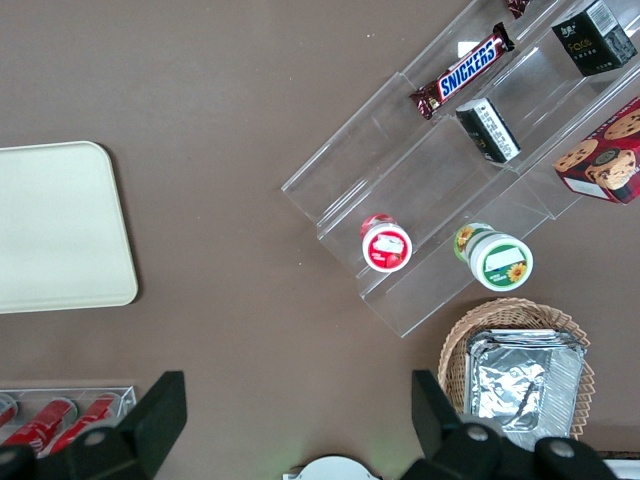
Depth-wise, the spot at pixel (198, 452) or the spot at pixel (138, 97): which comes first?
spot at pixel (138, 97)
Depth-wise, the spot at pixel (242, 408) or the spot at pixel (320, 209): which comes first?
spot at pixel (320, 209)
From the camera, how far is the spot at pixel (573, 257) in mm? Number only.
612
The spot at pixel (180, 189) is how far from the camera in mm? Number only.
597
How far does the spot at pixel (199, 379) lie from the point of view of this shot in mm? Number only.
683
